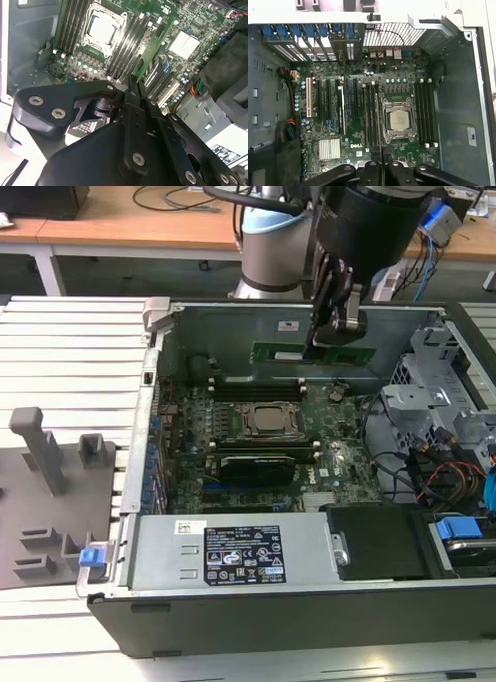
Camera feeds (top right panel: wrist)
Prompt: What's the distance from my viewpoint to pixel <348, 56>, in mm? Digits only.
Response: 328

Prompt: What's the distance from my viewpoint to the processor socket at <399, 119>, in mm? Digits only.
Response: 350

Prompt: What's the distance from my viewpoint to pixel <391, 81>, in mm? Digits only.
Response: 362

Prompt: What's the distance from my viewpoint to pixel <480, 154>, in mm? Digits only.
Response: 236

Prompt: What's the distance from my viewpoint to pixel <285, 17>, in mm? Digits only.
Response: 202

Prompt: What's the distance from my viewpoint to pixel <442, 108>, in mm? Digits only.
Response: 346

